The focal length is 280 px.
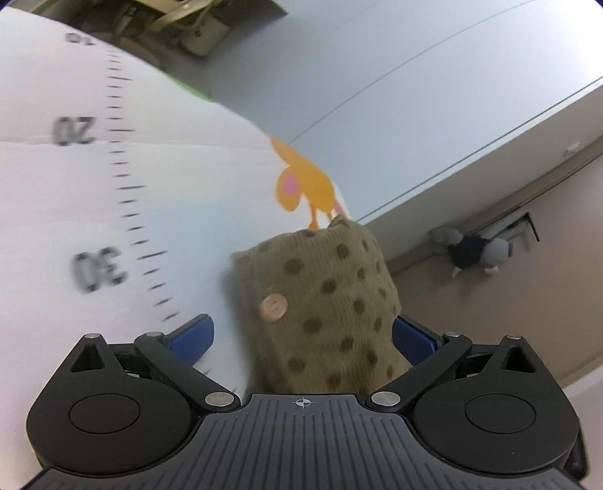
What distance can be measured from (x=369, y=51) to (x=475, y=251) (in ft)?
2.551

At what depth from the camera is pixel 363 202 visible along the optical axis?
709mm

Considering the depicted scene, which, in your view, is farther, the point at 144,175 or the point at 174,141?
the point at 174,141

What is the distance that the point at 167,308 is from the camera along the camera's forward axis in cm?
12.5

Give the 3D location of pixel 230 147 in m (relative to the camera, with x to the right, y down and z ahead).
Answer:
(-0.064, -0.090, 0.229)

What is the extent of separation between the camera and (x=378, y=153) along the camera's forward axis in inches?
27.06

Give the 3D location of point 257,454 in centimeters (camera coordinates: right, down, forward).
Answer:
(-0.9, 4.1, 4.5)

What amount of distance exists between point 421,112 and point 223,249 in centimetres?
67.5

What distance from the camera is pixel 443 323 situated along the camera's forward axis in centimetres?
95.1

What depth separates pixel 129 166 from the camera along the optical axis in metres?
0.139

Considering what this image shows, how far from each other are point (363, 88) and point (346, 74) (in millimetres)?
94

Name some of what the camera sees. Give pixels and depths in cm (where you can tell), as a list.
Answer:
- olive-brown corduroy garment (320, 287)
- plush toy (475, 251): 88.3 cm
- tan button (274, 307)
- white ruler-print mat (113, 211): 12.2 cm

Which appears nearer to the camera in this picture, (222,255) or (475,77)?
(222,255)

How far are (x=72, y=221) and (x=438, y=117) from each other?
747 millimetres

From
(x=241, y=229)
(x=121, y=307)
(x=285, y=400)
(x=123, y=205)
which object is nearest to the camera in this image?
(x=285, y=400)

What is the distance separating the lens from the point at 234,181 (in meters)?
0.216

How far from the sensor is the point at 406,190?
0.649 metres

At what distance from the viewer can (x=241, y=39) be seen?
3.583ft
